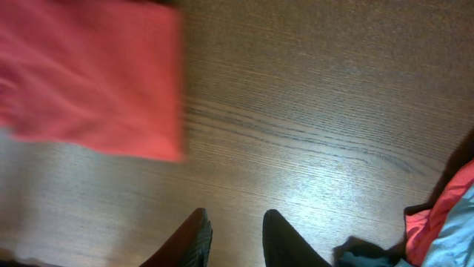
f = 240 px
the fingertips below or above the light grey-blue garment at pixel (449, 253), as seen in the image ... above
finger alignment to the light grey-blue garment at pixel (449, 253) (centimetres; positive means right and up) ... 23.4, -15.6
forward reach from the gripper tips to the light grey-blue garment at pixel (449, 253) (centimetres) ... 11.2
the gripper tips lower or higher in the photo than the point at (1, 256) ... higher
